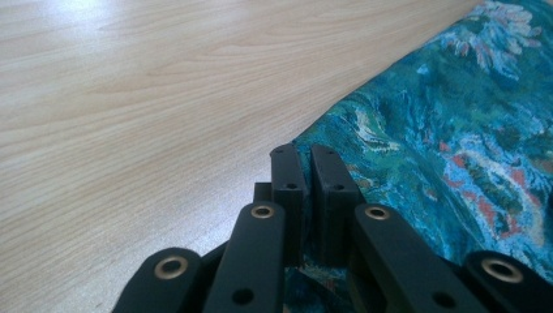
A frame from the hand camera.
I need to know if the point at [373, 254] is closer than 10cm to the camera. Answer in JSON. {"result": true}
